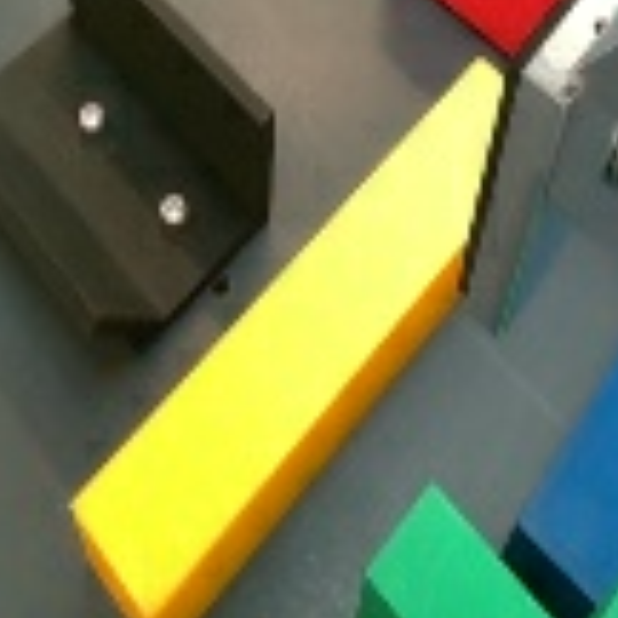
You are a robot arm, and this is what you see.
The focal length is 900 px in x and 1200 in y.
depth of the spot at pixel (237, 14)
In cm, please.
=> The depth is 40.1cm.
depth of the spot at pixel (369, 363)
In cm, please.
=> The depth is 29.6cm.
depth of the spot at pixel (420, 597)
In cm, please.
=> The depth is 25.2cm.
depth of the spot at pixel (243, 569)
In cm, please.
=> The depth is 29.9cm.
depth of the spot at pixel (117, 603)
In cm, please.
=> The depth is 29.2cm.
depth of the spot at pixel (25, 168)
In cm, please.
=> The depth is 34.1cm.
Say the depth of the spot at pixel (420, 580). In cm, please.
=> Approximately 25.4cm.
